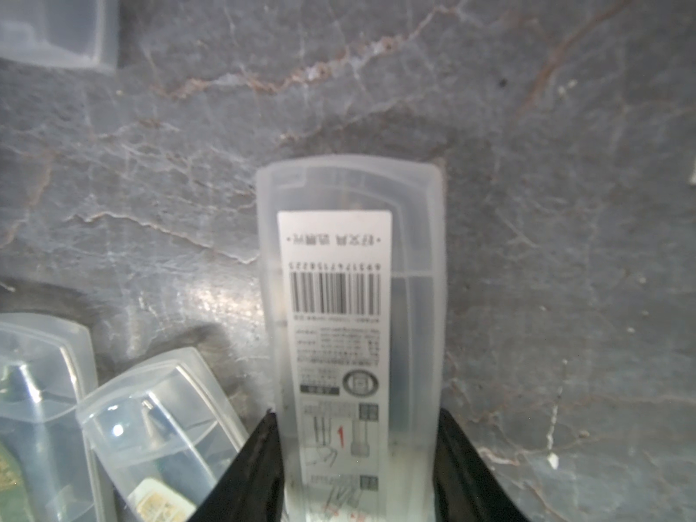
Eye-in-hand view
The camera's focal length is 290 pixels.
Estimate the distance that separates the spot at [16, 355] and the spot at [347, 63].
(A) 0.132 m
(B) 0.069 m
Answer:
A
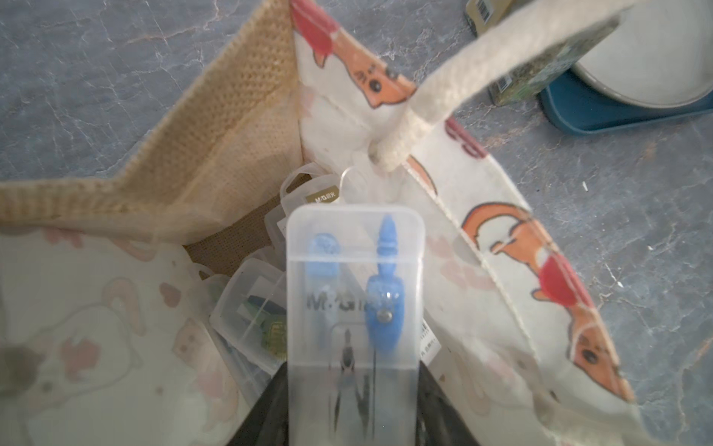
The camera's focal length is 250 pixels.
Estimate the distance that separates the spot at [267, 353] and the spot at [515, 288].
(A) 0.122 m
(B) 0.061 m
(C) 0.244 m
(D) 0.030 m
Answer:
A
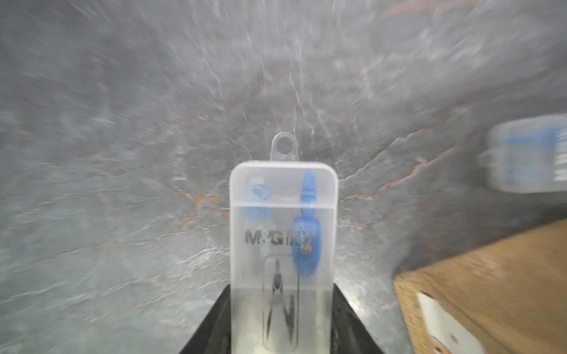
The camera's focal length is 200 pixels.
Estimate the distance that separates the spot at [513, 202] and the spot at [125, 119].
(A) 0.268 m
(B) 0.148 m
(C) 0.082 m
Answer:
A
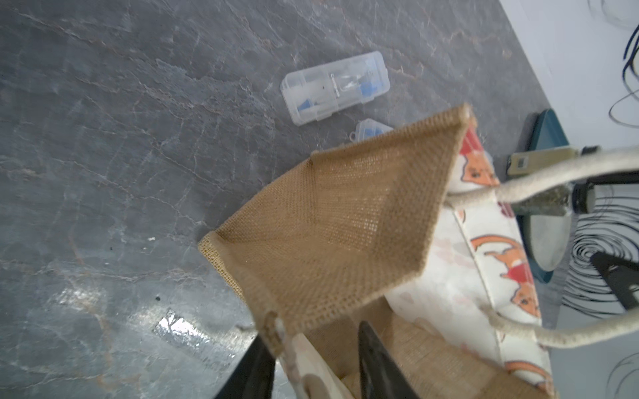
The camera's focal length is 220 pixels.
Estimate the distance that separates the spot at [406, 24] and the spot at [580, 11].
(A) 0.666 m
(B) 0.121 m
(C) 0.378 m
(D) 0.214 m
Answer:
C
